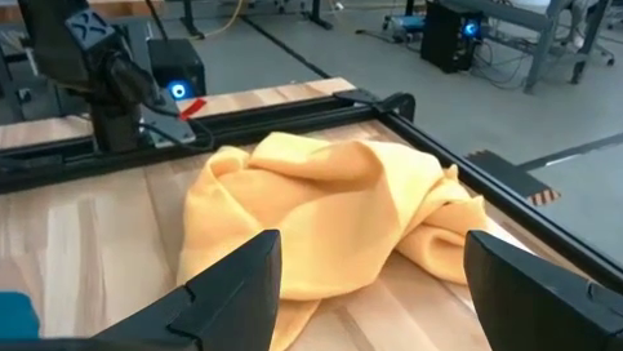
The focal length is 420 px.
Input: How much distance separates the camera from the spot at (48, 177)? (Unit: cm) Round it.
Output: 49
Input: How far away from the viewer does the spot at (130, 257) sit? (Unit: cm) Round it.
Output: 40
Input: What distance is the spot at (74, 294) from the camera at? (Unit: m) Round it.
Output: 0.37
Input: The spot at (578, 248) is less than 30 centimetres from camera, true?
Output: no
